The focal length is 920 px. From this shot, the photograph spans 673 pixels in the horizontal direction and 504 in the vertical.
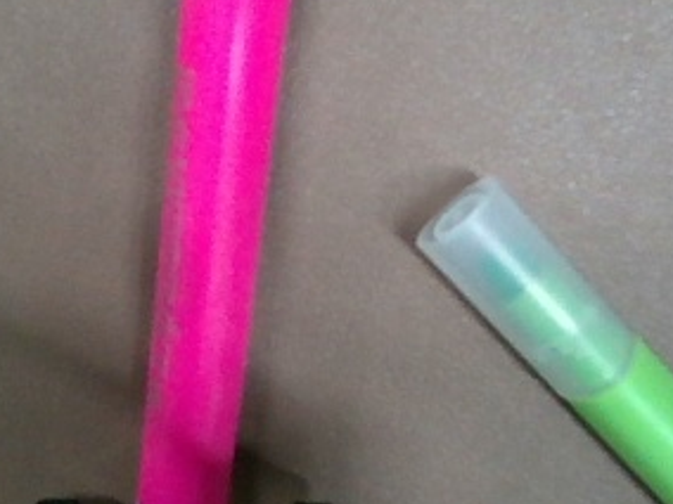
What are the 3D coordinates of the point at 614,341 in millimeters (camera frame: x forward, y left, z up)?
(143, -41, -13)

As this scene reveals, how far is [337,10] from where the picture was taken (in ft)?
0.451

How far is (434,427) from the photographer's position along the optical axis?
6.05 inches

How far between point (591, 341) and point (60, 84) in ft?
0.293

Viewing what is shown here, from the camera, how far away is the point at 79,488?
0.153m

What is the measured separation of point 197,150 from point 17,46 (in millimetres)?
34

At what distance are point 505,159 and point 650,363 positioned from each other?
0.038 m

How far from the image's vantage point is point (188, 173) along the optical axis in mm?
131

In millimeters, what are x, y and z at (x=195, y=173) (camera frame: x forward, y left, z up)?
(131, 20, 11)

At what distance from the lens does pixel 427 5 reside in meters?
0.138

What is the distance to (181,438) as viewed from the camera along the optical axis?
0.139 metres

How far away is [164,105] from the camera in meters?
0.139

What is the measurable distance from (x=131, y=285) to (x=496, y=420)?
6.3 cm

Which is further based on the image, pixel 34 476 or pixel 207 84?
pixel 34 476

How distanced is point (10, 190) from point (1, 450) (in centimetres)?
4.5

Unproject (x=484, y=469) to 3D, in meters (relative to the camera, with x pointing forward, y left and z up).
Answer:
(0.156, -0.024, -0.036)

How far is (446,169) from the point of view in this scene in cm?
14.4

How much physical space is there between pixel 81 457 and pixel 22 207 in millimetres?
44

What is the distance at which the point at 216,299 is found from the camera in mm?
135

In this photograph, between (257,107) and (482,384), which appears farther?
(482,384)
